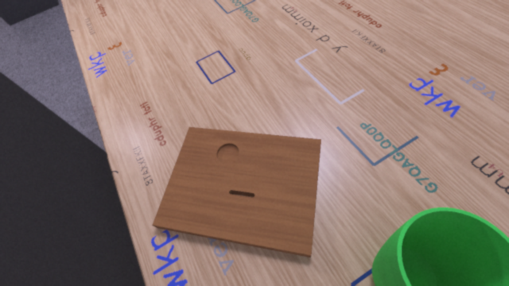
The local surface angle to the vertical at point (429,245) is 6°.
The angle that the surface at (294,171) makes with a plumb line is 90°.
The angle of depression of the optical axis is 59°.
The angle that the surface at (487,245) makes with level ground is 88°.
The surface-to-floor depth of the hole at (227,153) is 0.004 m.
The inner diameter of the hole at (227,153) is 0.025 m.
